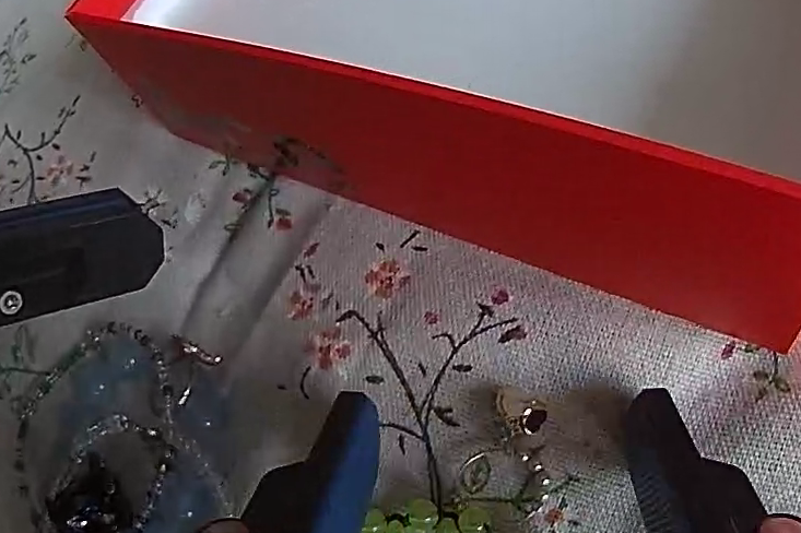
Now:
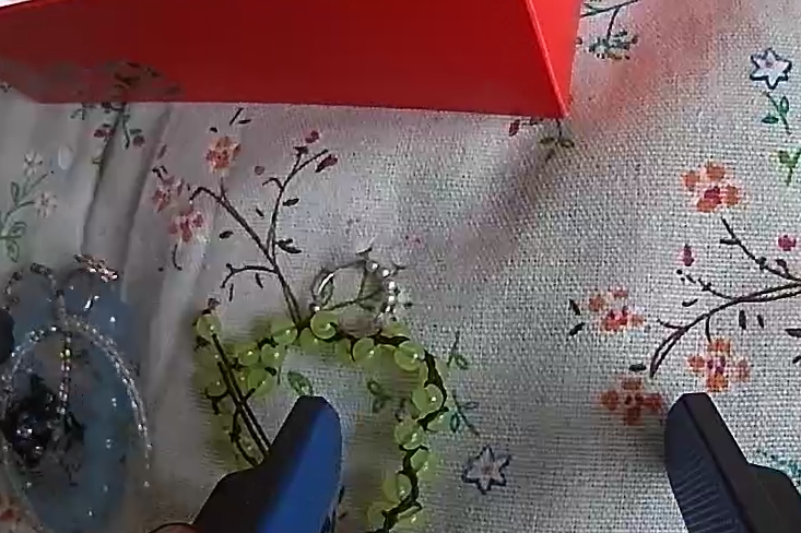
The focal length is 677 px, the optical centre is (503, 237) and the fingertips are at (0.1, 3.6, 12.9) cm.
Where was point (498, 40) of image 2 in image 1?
[770, 272]
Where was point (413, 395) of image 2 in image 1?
out of view
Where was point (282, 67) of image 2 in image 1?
[494, 213]
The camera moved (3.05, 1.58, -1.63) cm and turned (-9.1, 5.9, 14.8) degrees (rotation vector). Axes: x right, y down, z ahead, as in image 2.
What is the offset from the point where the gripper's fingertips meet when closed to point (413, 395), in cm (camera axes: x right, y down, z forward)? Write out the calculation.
Same point in image 1: out of view, so can't triangulate
Depth ≈ 13.3 cm
Right of the camera = (x − centre x) × depth ÷ focal length = (413 − 503) × 13.3 ÷ 677 = -1.8 cm
Down from the camera = (y − centre y) × depth ÷ focal length = (395 − 237) × 13.3 ÷ 677 = 3.1 cm
From the fingertips = (right, down, depth) − fingertips = (-1.8, 3.1, 13.3) − (0.1, 3.6, 12.9) = (-1.9, -0.5, 0.4) cm
Would the fingertips close on that exact spot? yes
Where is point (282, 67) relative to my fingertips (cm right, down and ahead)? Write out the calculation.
Same point in image 1: (494, 213)
Lens distortion: too large to triangulate
Depth ≈ 13.7 cm
Right of the camera ≈ -4.8 cm
Down from the camera ≈ -3.7 cm
From the fingertips = (right, down, depth) − fingertips = (-4.8, -3.7, 13.7) − (0.1, 3.6, 12.9) = (-4.9, -7.3, 0.8) cm
Would the fingertips close on that exact spot? no
